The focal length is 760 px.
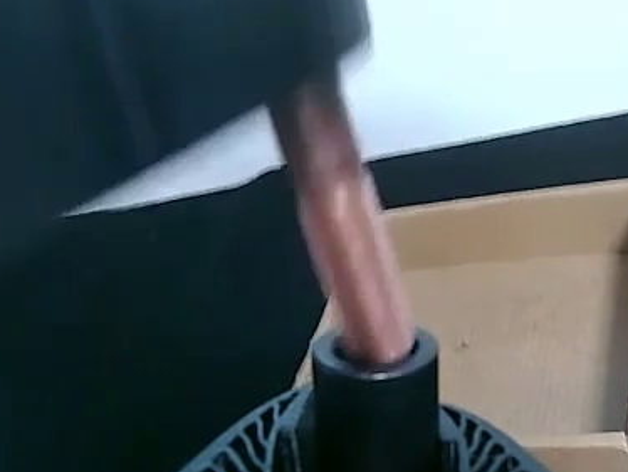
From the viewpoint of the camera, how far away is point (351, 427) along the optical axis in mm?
113

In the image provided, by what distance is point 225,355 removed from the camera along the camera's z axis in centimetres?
46.0

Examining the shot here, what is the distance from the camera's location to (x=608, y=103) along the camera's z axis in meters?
0.467

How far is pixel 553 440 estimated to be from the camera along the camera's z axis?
11.44 inches

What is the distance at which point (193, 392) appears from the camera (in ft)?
1.466

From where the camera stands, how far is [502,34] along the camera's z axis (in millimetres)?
455

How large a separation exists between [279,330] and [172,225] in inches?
7.45

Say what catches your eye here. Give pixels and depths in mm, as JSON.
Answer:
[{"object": "black sleeve", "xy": [366, 456], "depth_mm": 114}, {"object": "open cardboard box", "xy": [536, 296], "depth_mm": 381}]

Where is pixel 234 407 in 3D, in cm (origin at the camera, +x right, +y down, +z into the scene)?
(-4.4, 9.5, 42.2)

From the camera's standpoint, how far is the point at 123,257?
606mm

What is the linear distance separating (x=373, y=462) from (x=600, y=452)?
199 millimetres

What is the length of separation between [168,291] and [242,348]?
105 millimetres

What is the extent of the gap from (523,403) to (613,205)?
0.117m

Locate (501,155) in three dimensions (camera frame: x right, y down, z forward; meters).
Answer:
(0.122, -0.053, 0.492)

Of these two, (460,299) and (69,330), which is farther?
(69,330)

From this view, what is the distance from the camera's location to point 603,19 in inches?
17.00

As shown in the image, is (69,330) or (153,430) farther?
(69,330)

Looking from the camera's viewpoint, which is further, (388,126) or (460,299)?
(388,126)
